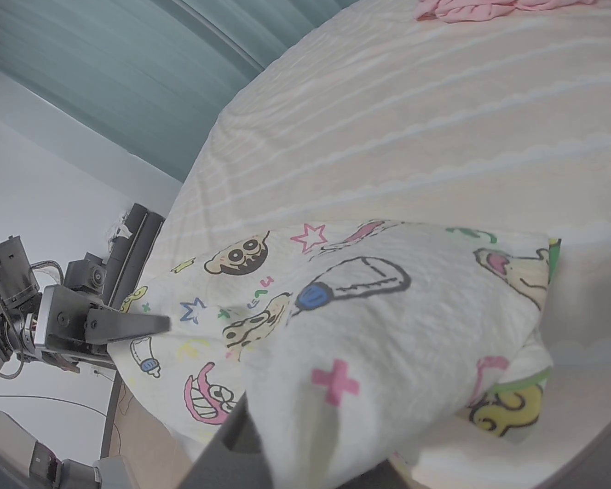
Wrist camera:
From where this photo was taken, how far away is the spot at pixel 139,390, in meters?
0.142 meters
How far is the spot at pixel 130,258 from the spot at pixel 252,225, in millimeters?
2188 millimeters
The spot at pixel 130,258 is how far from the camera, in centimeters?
191.8 centimeters
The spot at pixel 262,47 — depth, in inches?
44.1 inches
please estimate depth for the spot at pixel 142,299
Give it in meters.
0.161 meters
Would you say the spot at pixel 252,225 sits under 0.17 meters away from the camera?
nope
